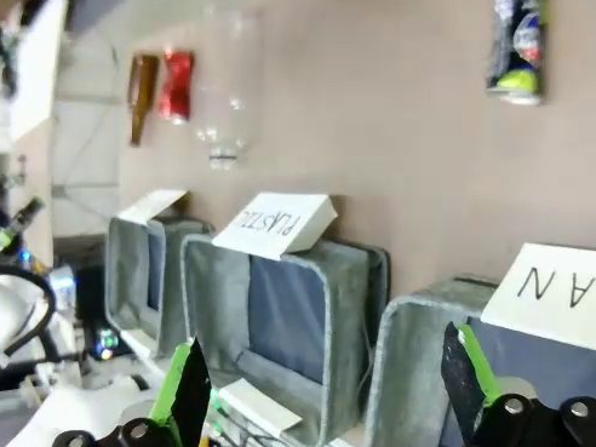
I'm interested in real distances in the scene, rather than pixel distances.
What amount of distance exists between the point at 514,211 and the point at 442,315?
0.122 meters

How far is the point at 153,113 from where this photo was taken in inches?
34.37

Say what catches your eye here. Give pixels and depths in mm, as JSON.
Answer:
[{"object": "red dented can", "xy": [176, 85], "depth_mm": 742}, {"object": "dark can", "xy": [519, 35], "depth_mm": 323}, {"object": "grey basket", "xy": [428, 344], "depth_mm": 415}]

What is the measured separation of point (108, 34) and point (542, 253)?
370.1 centimetres

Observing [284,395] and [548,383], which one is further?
[284,395]

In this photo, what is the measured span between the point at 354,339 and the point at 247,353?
26.9 centimetres

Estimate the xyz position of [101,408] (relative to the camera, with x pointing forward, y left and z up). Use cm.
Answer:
(76.2, 39.1, -36.1)

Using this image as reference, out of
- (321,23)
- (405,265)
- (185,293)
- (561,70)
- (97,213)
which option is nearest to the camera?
(561,70)

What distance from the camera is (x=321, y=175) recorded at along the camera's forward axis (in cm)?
55.1

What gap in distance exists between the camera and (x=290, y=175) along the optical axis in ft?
1.942

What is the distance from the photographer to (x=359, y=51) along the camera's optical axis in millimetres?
498

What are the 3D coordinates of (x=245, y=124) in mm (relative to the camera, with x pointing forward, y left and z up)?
(654, 79, 150)

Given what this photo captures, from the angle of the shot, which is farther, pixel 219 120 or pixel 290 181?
pixel 219 120

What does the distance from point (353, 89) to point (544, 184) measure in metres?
0.250

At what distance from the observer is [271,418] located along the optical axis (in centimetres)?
51.3

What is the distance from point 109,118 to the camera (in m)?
2.581

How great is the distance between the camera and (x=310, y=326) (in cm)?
56.9

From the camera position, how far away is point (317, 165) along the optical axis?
55.5 cm
